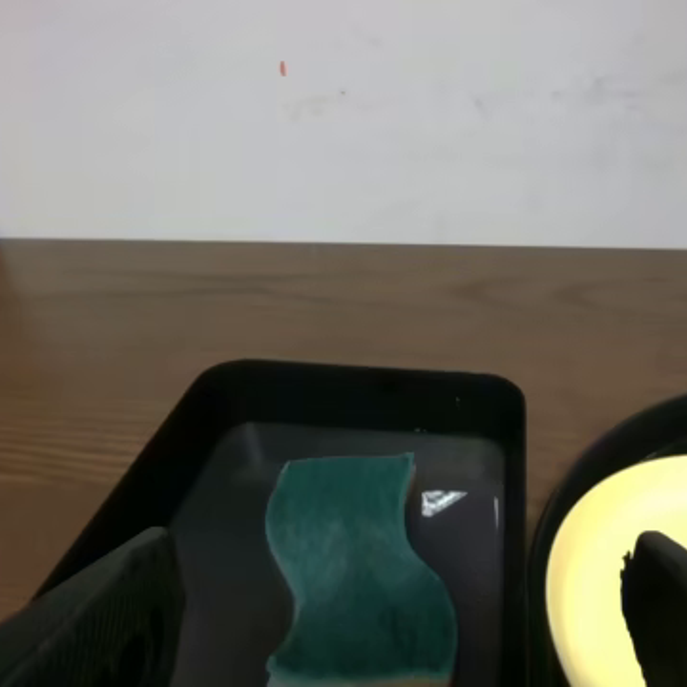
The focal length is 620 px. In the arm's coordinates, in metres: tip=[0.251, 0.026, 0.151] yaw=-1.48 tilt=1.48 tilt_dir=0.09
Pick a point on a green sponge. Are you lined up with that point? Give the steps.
Green sponge: at (374, 626)
Where the gripper would land, going straight down: below the picture
Error right in the picture ≈ -0.013 m
Error up in the picture ≈ 0.078 m
Picture right, in the arm's axes = (cos(yaw), sin(yaw)) = (cos(-1.48), sin(-1.48)) = (0.091, -0.996)
Picture up, in the arm's axes = (-sin(yaw), cos(yaw)) = (0.996, 0.091)
Move = error right × picture right + error up × picture up = -0.013 × (0.091, -0.996) + 0.078 × (0.996, 0.091) = (0.077, 0.020) m
New position = tip + move = (0.251, 0.026) + (0.077, 0.020) = (0.328, 0.046) m
Length of the move = √(0.077² + 0.020²) = 0.080 m
Lined up (within 0.02 m)? 0.080 ≥ 0.02, so no
